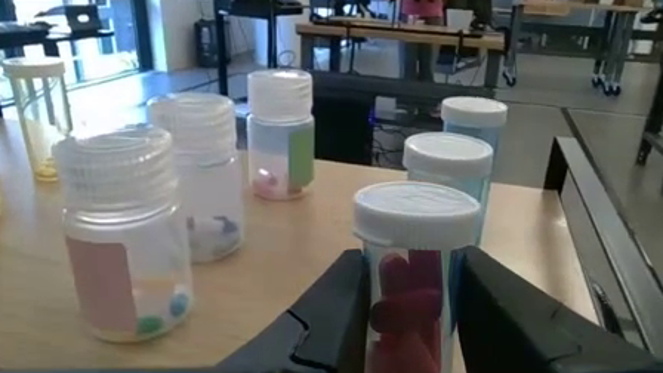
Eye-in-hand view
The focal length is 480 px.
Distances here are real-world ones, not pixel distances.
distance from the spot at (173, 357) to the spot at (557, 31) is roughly 5.92 m
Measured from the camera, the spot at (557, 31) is 5.18 m away.
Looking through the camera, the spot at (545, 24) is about 5.20 m away.
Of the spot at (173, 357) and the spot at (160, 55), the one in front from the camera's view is the spot at (173, 357).
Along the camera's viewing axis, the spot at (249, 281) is 0.18 m out.
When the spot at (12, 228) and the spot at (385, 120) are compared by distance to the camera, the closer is the spot at (12, 228).
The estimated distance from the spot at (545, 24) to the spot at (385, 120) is 3.36 m.
